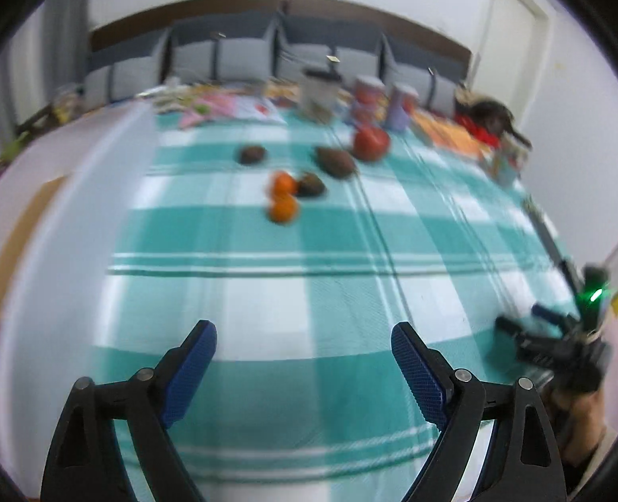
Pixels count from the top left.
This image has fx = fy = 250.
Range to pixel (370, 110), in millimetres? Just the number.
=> 459
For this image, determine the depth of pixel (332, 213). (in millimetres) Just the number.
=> 288
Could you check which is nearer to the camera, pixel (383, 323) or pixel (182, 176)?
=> pixel (383, 323)
